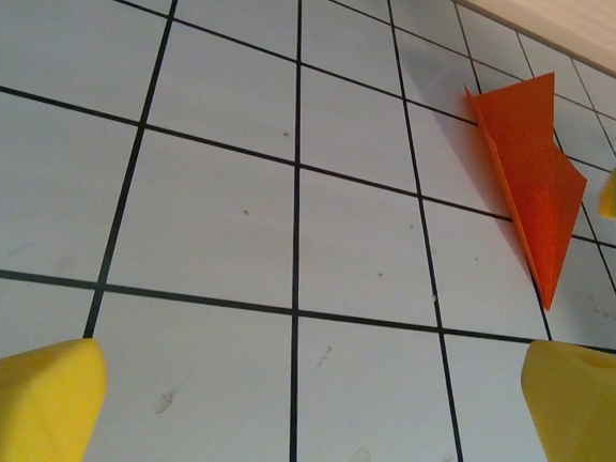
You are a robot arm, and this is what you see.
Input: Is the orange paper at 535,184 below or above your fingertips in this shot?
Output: above
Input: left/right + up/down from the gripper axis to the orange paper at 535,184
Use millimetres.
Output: right: 192 millimetres and down: 70 millimetres
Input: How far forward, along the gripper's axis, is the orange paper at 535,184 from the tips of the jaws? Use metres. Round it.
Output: 0.26 metres
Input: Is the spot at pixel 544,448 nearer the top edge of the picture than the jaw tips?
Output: no
